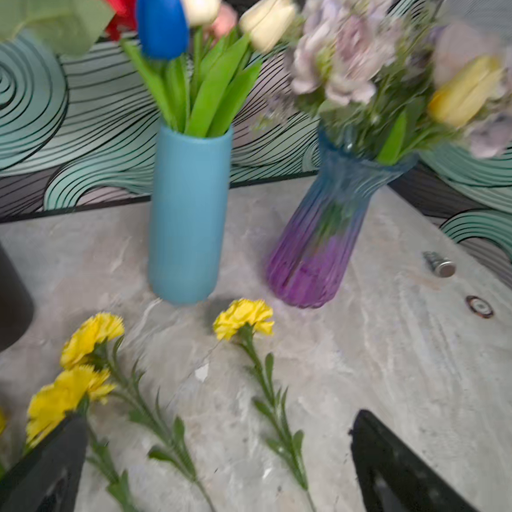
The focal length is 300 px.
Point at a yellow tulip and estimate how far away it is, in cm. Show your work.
Pixel: (464, 89)
Edges: (454, 76), (482, 107)
Apparent size = sqrt((482 - 454)^2 + (107 - 76)^2) = 42 px
Real size: about 3.0 cm
Depth = focal length * real size / apparent size = 300 * 3.0 / 42 = 21.4 cm
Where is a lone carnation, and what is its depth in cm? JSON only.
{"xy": [244, 316], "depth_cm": 35.7}
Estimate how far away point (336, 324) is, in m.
0.426
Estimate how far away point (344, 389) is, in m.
0.365
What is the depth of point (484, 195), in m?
0.582
